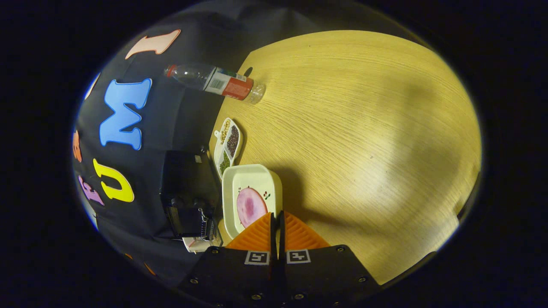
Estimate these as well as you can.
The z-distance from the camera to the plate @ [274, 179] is 14cm.
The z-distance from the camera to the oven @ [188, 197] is 30cm.
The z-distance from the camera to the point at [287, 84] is 21cm.
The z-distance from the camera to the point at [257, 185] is 19cm.
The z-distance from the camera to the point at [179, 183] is 31cm.
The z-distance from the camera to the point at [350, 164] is 12cm.
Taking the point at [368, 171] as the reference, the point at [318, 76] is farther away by 5cm.
